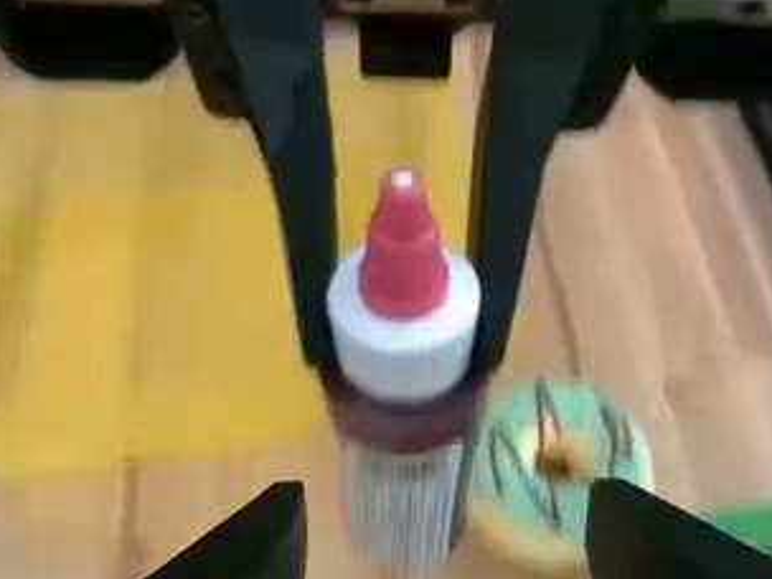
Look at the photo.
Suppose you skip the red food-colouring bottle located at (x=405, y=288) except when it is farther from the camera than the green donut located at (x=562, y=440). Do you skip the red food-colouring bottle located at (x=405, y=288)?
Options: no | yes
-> yes
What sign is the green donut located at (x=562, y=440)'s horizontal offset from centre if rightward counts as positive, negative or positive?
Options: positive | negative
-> positive
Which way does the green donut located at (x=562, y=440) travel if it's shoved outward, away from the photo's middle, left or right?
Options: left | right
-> right
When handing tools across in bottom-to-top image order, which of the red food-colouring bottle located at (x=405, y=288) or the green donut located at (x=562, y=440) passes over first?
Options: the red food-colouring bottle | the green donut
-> the green donut
